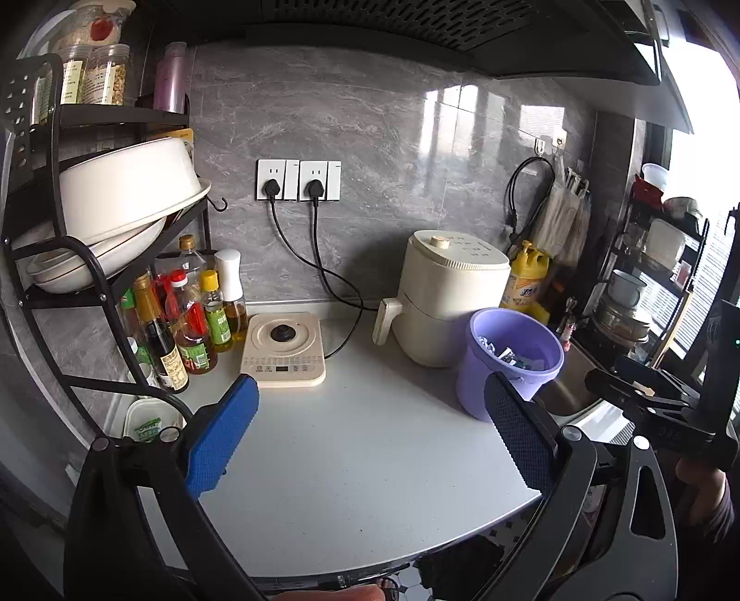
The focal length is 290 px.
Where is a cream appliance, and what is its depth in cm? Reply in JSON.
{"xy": [453, 274], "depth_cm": 48.9}
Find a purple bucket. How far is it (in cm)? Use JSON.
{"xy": [504, 328], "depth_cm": 54.5}
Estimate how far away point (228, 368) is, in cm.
52.9
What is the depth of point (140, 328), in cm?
36.8
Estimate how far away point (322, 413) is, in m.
0.472
